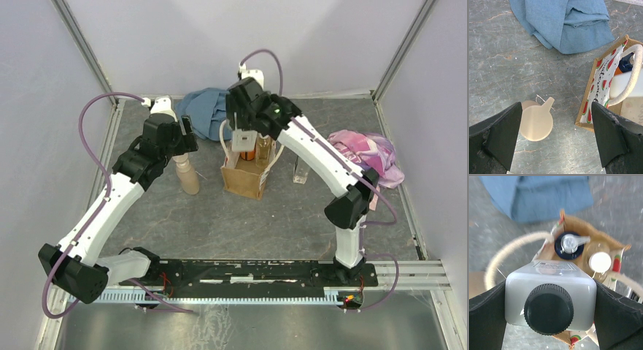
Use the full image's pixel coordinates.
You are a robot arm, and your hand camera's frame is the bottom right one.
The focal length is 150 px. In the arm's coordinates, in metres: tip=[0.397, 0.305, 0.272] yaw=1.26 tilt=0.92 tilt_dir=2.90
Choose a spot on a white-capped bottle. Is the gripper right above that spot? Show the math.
White-capped bottle: at (600, 261)
Where the gripper would land: (550, 283)
Error right in the image ≈ 0.067 m
Error up in the image ≈ 0.026 m
Image right, in the arm's axes = (cos(yaw), sin(yaw)) = (cos(1.26), sin(1.26)) = (0.306, 0.952)
Image up, in the arm's axes = (-sin(yaw), cos(yaw)) = (-0.952, 0.306)
Move = error right × image right + error up × image up = 0.067 × (0.306, 0.952) + 0.026 × (-0.952, 0.306) = (-0.004, 0.072) m
New position = tip + move = (0.397, 0.305) + (-0.004, 0.072) = (0.393, 0.377) m
Distance to move = √((-0.004)² + 0.072²) = 0.072 m
Lined up (within 0.02 m)? 0.072 ≥ 0.02, so no
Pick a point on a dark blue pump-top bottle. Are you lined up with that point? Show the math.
Dark blue pump-top bottle: at (569, 245)
Where the gripper would land: (550, 283)
Error right in the image ≈ 0.021 m
Error up in the image ≈ 0.051 m
Image right, in the arm's axes = (cos(yaw), sin(yaw)) = (cos(1.26), sin(1.26)) = (0.306, 0.952)
Image up, in the arm's axes = (-sin(yaw), cos(yaw)) = (-0.952, 0.306)
Move = error right × image right + error up × image up = 0.021 × (0.306, 0.952) + 0.051 × (-0.952, 0.306) = (-0.042, 0.036) m
New position = tip + move = (0.397, 0.305) + (-0.042, 0.036) = (0.355, 0.341) m
Distance to move = √((-0.042)² + 0.036²) = 0.055 m
Lined up (within 0.02 m)? 0.055 ≥ 0.02, so no
